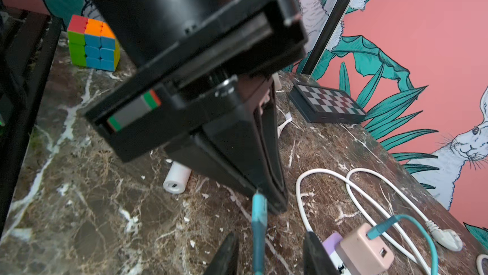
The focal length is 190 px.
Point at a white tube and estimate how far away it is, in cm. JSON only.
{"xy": [174, 185], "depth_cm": 22.7}
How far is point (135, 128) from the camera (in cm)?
7.9
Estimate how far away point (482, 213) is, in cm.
44.9
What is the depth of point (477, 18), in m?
0.436
